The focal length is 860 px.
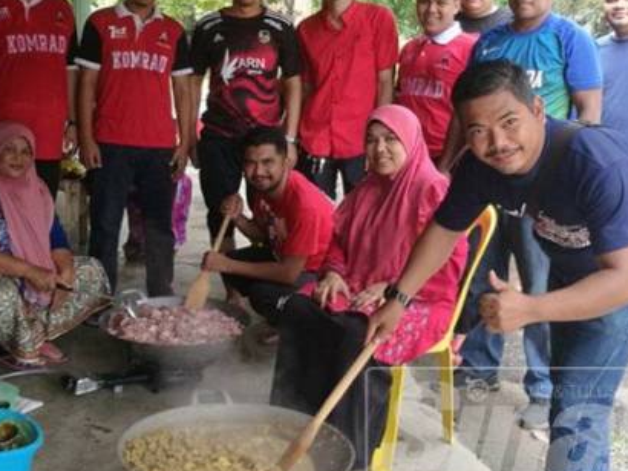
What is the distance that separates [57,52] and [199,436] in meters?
2.30

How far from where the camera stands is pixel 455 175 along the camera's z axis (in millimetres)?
2564

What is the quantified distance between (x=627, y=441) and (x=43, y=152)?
3.06 meters

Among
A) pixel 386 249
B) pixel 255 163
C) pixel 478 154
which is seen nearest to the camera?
pixel 478 154

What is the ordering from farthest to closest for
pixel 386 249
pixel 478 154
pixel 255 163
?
pixel 255 163
pixel 386 249
pixel 478 154

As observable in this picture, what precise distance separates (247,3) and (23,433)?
2.51 metres

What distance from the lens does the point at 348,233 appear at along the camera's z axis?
138 inches

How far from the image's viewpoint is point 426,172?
335 centimetres

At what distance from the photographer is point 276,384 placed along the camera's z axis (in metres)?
3.41

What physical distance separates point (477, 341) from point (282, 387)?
1066 mm

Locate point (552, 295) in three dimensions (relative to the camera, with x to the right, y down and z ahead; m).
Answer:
(0.59, 0.15, 2.13)

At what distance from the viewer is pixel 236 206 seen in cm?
445

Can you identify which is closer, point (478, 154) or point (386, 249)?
point (478, 154)

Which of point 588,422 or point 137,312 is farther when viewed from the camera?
point 137,312

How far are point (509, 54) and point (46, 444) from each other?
246cm

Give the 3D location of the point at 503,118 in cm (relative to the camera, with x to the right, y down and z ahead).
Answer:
(49, -30, 221)

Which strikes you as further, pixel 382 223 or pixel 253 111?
pixel 253 111

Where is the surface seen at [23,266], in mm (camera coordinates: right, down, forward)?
(-1329, 140, 3886)

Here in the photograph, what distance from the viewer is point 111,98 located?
14.3 ft

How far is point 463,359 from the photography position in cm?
407

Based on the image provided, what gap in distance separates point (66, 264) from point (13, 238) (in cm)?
29

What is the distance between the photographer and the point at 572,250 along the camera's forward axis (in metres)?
2.51

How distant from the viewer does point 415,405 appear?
3831mm
